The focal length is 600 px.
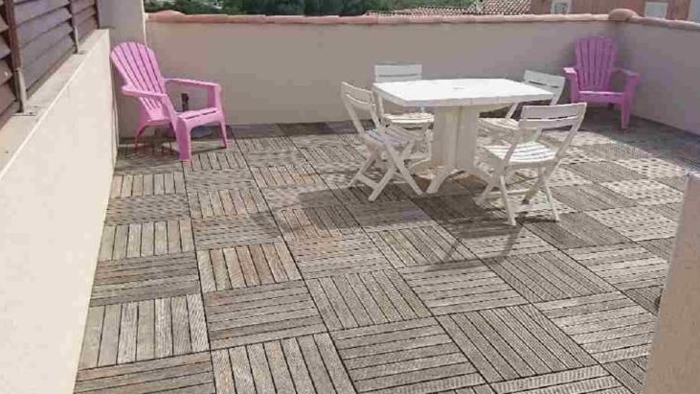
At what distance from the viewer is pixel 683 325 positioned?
1.39 m

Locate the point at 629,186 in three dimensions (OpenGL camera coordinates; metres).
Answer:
(2.20, 0.08, -4.71)

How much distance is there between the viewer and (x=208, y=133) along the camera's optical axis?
19.5 ft

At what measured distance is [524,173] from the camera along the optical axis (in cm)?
493

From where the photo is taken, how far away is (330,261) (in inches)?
132

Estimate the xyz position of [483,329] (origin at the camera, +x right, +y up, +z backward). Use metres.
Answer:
(0.60, -0.60, -2.73)

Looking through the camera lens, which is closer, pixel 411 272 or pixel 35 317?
pixel 35 317

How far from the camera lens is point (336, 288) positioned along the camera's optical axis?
3069 mm

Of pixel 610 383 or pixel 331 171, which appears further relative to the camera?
pixel 331 171

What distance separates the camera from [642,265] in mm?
3380

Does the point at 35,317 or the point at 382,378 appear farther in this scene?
the point at 382,378

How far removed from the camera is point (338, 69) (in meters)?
6.48

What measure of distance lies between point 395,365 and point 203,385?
2.51ft

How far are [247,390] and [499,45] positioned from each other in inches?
221

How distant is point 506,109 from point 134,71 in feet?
13.3

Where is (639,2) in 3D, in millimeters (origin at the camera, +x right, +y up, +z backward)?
(16435, 11049, -33938)

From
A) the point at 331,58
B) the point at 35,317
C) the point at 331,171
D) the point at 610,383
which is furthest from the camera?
the point at 331,58

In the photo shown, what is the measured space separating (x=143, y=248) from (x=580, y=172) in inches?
140

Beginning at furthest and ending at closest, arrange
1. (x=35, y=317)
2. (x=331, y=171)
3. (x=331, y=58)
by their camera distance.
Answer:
(x=331, y=58), (x=331, y=171), (x=35, y=317)

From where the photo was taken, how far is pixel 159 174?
4.74 metres

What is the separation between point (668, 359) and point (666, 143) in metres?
5.24

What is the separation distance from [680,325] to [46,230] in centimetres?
189

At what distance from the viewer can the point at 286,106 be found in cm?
644
